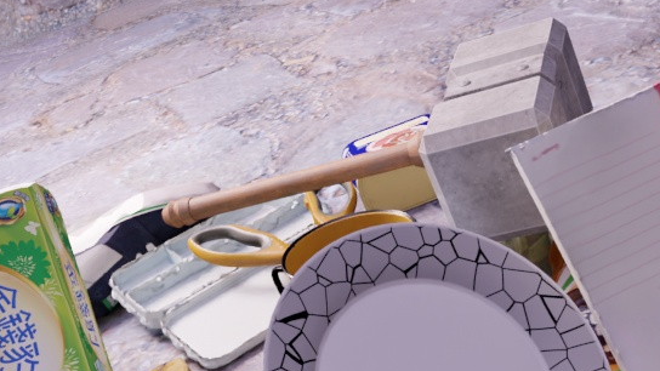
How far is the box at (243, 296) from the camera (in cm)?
97.8
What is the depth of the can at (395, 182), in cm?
107.7
